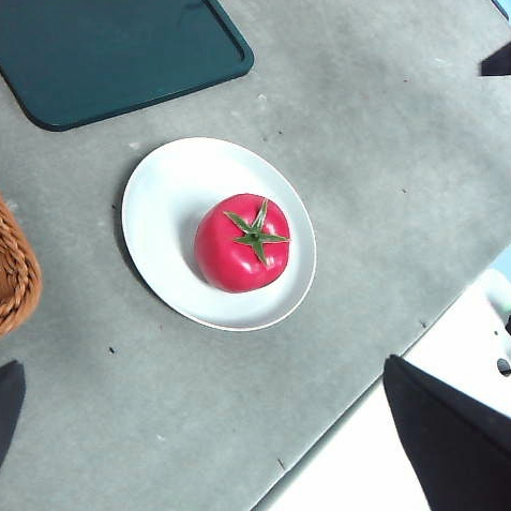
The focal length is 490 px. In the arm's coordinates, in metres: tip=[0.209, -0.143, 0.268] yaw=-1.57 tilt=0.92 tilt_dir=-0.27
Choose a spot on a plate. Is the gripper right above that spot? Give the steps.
Plate: at (161, 211)
Going straight down, the gripper lands at: (86, 473)
Gap right in the image ≈ 0.038 m
Gap up in the image ≈ 0.210 m
Image right, in the arm's axes = (cos(yaw), sin(yaw)) = (cos(-1.57), sin(-1.57)) = (0.001, -1.000)
Image up, in the arm's axes = (-sin(yaw), cos(yaw)) = (1.000, 0.001)
Move = gap right · image right + gap up · image up = 0.038 · (0.001, -1.000) + 0.210 · (1.000, 0.001) = (0.210, -0.038) m
Goal = tip + move = (0.209, -0.143) + (0.210, -0.038) = (0.419, -0.181) m
Length of the move = √(0.210² + (-0.038)²) = 0.213 m
Lined up (within 0.02 m)? 0.213 ≥ 0.02, so no
